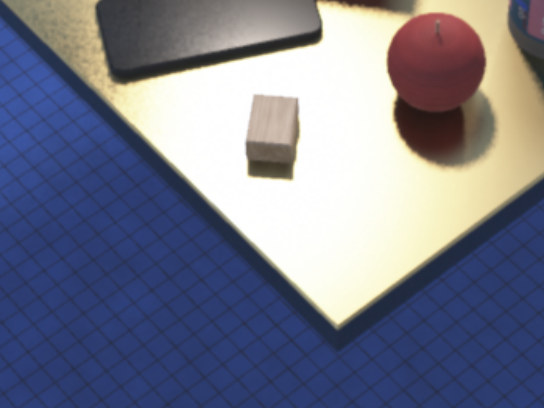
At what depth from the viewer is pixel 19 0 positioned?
1326 millimetres

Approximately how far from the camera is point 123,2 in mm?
1311

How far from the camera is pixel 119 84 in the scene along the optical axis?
1.280 m

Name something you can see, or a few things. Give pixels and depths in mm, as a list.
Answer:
- phone (208,19): 1300 mm
- block (272,128): 1229 mm

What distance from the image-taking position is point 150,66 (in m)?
1.278

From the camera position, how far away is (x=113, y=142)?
2.400 m

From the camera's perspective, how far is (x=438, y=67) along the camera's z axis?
121.3cm

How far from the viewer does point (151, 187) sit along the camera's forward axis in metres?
2.357

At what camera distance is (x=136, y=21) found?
130.1 cm
